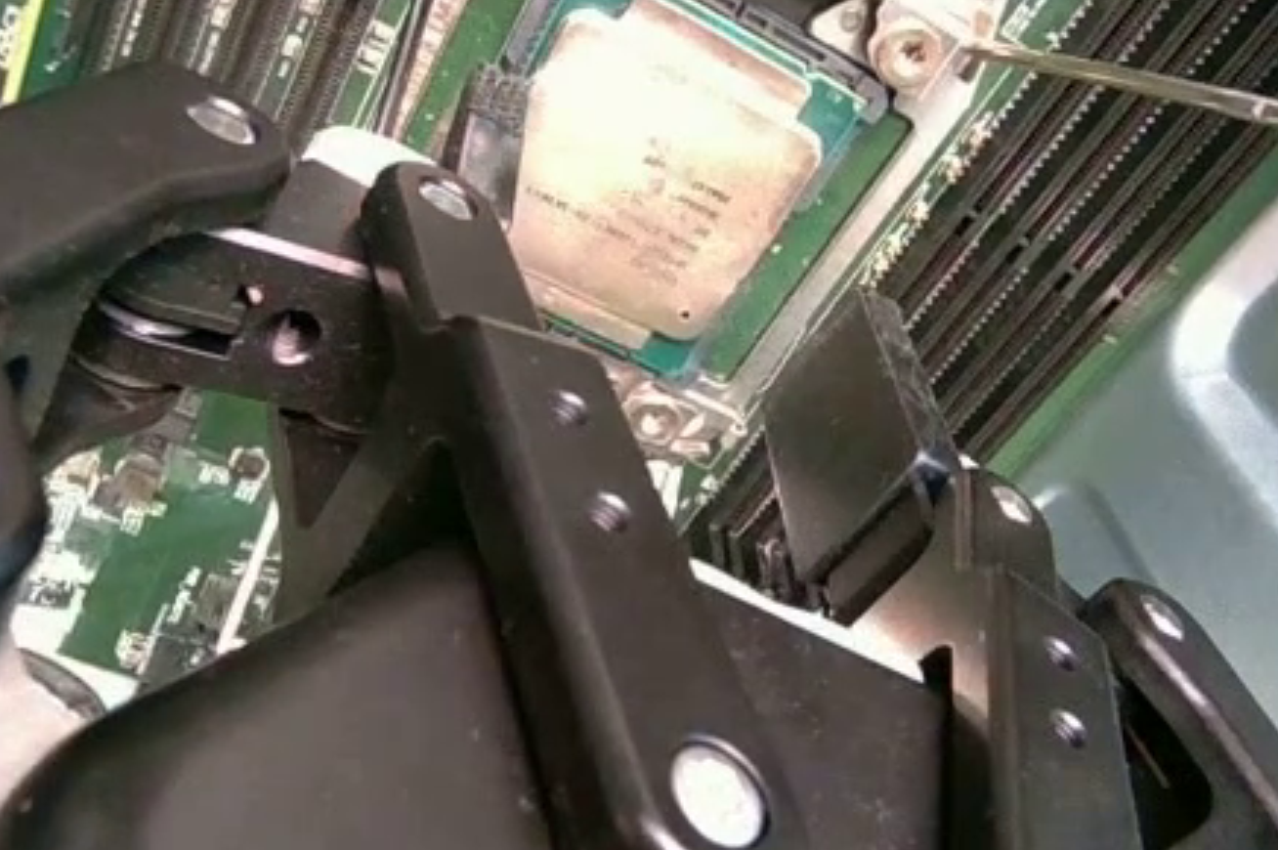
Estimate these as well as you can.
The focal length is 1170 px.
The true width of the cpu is 42 mm.
